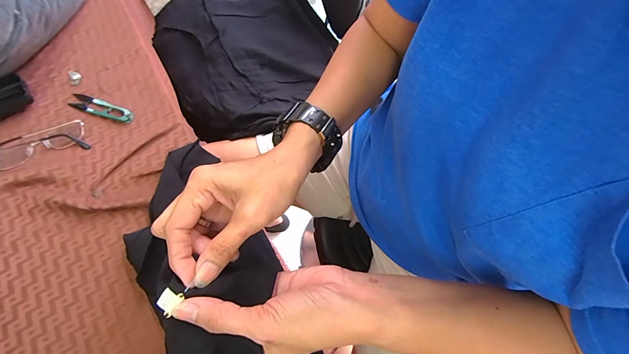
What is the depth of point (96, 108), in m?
0.441
